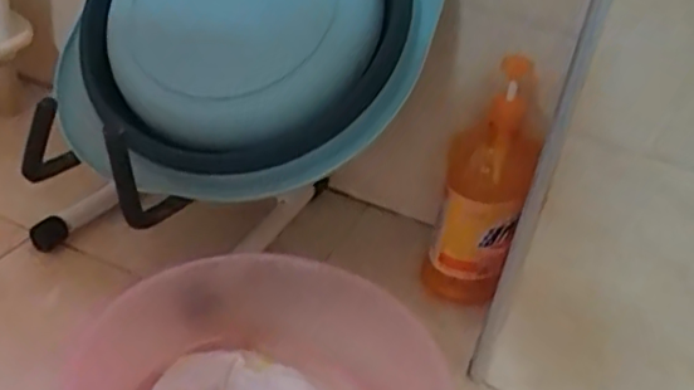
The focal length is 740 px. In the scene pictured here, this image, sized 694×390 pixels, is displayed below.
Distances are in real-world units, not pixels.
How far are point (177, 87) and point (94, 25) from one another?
0.11 metres

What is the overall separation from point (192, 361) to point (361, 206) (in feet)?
1.21

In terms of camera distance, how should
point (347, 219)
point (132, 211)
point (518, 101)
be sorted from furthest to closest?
point (347, 219) → point (518, 101) → point (132, 211)

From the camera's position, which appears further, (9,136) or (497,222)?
(9,136)

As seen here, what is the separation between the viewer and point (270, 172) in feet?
2.23

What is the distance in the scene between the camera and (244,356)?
0.67 meters

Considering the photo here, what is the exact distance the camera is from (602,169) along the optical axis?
578 millimetres

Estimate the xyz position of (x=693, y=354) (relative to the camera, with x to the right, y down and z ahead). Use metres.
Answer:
(0.299, 0.137, 0.639)

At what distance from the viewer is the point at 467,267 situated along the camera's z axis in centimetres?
80.8

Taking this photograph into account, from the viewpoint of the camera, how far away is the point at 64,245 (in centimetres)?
82.2

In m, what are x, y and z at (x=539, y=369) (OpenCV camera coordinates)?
(0.185, 0.167, 0.709)

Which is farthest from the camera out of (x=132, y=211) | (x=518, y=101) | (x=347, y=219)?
(x=347, y=219)

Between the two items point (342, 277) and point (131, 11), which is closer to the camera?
point (342, 277)

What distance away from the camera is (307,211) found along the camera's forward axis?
1.00m

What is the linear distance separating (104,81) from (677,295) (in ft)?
1.86

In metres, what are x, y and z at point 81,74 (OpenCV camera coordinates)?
(-0.271, -0.122, 0.754)

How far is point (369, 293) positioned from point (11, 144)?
594 mm

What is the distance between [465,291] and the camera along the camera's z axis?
0.83m

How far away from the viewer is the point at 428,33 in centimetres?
68.7

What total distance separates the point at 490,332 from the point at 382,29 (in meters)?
0.31

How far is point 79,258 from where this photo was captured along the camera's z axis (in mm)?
807

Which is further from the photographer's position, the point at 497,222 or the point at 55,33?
the point at 55,33

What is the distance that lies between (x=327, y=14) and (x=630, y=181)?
12.63 inches
